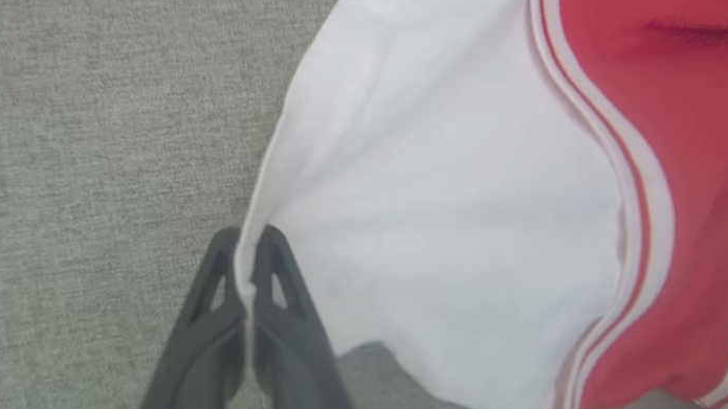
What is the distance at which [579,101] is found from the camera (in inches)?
6.83

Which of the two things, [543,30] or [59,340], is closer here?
[59,340]

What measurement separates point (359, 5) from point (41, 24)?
9.8 centimetres

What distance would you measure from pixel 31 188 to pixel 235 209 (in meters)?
0.059

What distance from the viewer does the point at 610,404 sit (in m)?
0.177

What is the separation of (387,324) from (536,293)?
0.046m

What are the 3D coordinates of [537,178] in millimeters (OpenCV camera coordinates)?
(50, -8, 162)

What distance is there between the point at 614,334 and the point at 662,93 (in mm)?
79

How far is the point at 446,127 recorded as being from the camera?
15.8 cm

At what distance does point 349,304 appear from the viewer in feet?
0.468

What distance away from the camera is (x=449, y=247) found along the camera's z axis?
152mm

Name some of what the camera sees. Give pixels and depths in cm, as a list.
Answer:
- white short sleeve [439, 158]: 15.5 cm

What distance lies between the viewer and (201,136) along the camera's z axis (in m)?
0.150

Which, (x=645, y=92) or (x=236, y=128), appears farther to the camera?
(x=645, y=92)

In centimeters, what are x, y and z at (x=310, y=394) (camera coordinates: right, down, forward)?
(-0.7, 2.5, 6.7)

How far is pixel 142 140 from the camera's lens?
144 mm

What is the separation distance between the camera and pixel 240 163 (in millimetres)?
152
